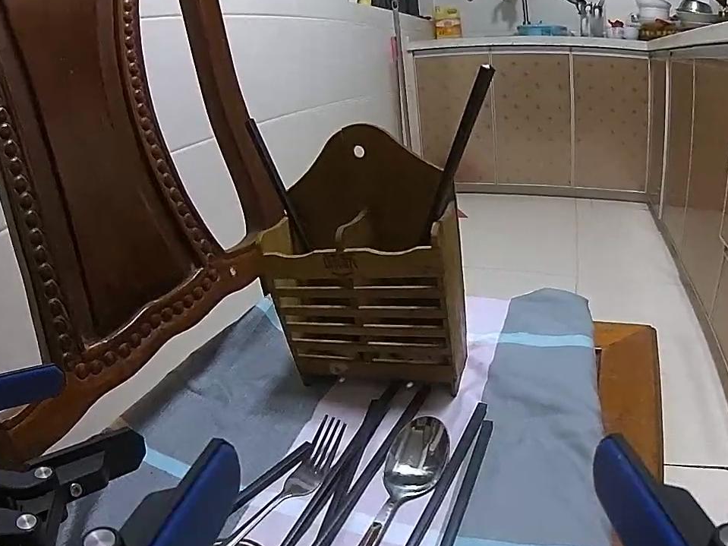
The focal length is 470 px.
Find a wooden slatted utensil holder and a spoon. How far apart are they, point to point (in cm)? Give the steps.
Wooden slatted utensil holder: pixel (373, 298), depth ≈ 33.2 cm
Spoon: pixel (416, 459), depth ≈ 28.4 cm
Gap across the image ≈ 10.7 cm
Depth gap = 33.2 - 28.4 = 4.8 cm
Straight-line distance = sqrt(gap across the image^2 + depth gap^2) = sqrt(10.7^2 + 4.8^2) = 11.7 cm
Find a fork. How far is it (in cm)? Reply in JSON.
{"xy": [306, 480], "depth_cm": 29.5}
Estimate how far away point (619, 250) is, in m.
1.598
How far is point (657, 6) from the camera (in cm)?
153.8
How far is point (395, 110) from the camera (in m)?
1.861
